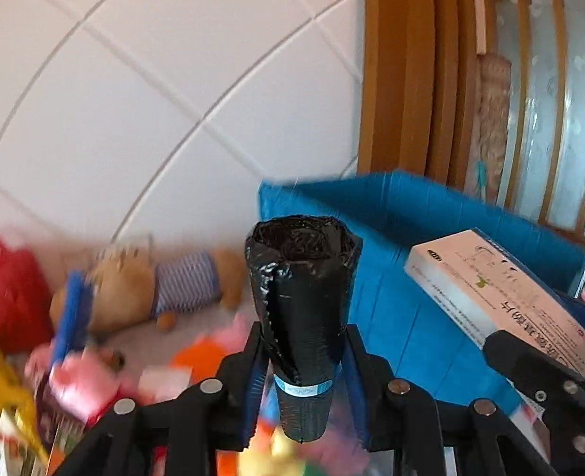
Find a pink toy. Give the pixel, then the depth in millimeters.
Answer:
(80, 372), 267 millimeters

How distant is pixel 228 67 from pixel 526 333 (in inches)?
28.57

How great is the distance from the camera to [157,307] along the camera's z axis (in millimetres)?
578

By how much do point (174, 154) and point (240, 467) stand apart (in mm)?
633

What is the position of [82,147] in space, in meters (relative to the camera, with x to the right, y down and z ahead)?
(-0.472, -0.213, 0.507)

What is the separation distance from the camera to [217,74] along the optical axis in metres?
0.596

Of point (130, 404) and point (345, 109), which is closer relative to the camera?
point (130, 404)

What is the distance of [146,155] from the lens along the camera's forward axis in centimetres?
59.5

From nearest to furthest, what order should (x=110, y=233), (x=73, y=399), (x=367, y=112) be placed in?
(x=73, y=399)
(x=110, y=233)
(x=367, y=112)

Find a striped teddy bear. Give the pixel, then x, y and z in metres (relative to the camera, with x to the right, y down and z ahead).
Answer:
(161, 282), at (-0.292, 0.096, 0.591)

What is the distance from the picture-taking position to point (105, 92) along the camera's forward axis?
487 mm

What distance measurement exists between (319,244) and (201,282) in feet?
1.945

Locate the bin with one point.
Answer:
[406, 268]

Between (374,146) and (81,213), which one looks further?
(374,146)

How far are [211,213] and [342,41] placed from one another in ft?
2.016

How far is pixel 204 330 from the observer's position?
0.599 m

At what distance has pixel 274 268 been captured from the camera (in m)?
0.071

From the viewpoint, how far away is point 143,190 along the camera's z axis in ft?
2.030

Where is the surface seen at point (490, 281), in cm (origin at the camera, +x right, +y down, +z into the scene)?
(10.4, 2.1, 12.5)

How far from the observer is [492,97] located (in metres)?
0.886
